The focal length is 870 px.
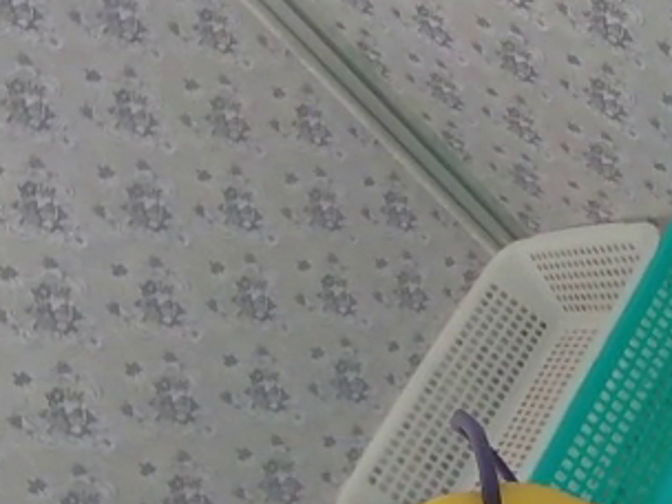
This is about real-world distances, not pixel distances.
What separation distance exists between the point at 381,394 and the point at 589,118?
35.5cm

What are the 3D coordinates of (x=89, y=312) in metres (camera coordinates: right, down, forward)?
(-0.206, 0.051, 0.783)

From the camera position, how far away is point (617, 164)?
768 mm

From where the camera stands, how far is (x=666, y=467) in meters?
0.676

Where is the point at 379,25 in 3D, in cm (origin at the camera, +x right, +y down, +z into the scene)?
(4.2, -21.8, 82.5)

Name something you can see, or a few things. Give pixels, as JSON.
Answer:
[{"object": "dark purple wire", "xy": [485, 483]}]

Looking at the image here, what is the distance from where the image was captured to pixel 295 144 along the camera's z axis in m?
0.880

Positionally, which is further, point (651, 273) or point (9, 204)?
point (9, 204)

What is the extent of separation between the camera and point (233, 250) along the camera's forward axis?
2.767ft

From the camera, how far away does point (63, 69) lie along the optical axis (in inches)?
31.15

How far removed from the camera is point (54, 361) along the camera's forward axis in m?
0.768

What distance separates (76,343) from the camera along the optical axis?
77.7 centimetres

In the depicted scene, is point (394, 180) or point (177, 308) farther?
point (394, 180)

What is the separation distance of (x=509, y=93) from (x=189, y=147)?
303mm

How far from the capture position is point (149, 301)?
80.6cm

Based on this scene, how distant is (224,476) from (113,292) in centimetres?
19.3

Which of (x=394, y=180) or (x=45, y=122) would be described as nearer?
(x=45, y=122)

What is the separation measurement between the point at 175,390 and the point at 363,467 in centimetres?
19.8
